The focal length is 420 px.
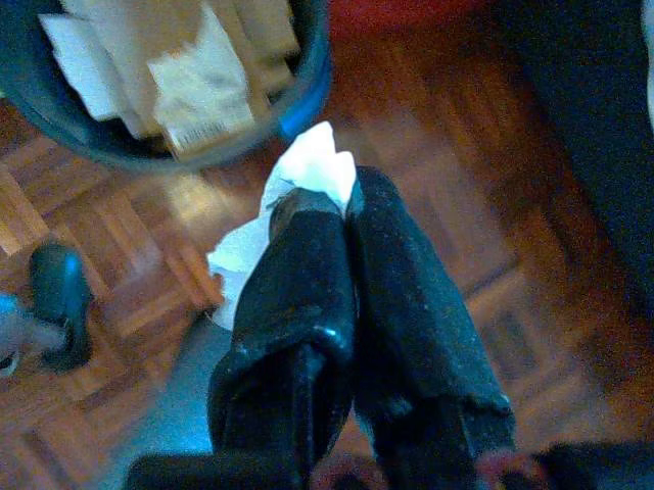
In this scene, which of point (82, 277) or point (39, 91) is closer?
point (39, 91)

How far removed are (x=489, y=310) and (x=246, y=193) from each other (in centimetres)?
45.7

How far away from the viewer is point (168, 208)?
63.7 cm

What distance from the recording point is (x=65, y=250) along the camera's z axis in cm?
63.2

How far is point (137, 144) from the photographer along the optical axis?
0.43m

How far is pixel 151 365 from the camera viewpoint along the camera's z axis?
658 millimetres

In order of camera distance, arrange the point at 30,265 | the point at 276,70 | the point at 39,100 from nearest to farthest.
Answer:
the point at 39,100
the point at 276,70
the point at 30,265

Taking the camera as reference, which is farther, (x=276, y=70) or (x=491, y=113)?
(x=491, y=113)

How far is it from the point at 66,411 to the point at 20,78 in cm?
54.1

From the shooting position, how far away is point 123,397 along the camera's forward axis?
65.8 cm

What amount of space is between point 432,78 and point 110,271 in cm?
59.6

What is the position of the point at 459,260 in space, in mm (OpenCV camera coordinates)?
(229, 31, 690)

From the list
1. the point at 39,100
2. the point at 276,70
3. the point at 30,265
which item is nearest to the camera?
the point at 39,100

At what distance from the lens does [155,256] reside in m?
0.65

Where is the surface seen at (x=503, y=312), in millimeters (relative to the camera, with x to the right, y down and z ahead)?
(311, 122, 703)

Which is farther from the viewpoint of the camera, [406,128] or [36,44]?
[406,128]

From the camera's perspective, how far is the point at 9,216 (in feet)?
2.05

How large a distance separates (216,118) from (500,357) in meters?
0.60

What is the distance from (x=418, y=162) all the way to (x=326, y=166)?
0.61 meters

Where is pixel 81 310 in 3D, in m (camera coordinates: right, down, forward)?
(-0.376, 0.106, 0.629)

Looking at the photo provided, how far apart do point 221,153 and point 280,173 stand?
1.020 feet

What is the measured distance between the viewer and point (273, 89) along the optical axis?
1.506 feet

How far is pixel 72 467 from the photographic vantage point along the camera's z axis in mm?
665
